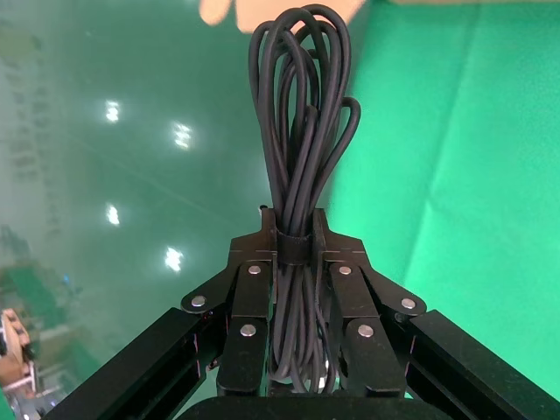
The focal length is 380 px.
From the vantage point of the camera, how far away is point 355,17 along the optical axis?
405 mm

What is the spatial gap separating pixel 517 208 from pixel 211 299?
0.341 meters

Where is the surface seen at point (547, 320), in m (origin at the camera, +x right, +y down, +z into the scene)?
(0.249, 0.104, 0.356)

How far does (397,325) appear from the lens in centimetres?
10.5

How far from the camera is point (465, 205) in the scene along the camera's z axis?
14.93 inches

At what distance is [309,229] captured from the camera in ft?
0.521

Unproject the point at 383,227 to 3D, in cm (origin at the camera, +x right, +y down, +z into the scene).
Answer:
(11.8, 2.1, 43.8)

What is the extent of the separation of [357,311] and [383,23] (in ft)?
1.203

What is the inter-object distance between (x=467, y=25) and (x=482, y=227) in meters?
0.187

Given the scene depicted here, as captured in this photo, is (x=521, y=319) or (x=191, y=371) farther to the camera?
(x=521, y=319)

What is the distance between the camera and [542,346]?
363 mm

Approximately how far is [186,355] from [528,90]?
358 millimetres

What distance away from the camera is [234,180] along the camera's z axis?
22.22 inches

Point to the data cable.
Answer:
(303, 115)

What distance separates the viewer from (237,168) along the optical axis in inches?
21.86

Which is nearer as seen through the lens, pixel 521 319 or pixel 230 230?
pixel 521 319

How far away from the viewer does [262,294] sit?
11.0 centimetres

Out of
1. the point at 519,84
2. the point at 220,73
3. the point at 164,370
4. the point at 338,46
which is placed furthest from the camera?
the point at 220,73
